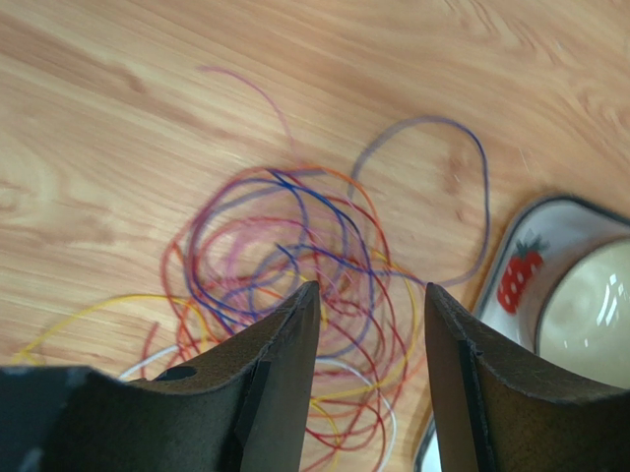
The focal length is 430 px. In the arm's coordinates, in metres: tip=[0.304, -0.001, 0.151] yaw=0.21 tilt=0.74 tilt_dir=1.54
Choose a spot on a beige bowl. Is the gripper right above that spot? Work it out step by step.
Beige bowl: pixel (613, 309)
Spot straight below the gripper: (326, 232)
Offset right in the image ≈ 0.216 m
Offset up in the image ≈ -0.059 m
Image right, in the arm's axes = (cos(yaw), sin(yaw)) = (cos(0.21), sin(0.21)) = (0.978, 0.208)
Image up, in the arm's axes = (-sin(yaw), cos(yaw)) = (-0.208, 0.978)
Move = offset right * image right + offset up * image up = 0.216 * (0.978, 0.208) + (-0.059) * (-0.208, 0.978) = (0.224, -0.013) m
Target = tip + move = (0.304, -0.001) + (0.224, -0.013) = (0.528, -0.014) m
Distance to move = sqrt(0.224^2 + (-0.013)^2) = 0.224 m
Lined up (within 0.02 m)? 0.224 >= 0.02, so no
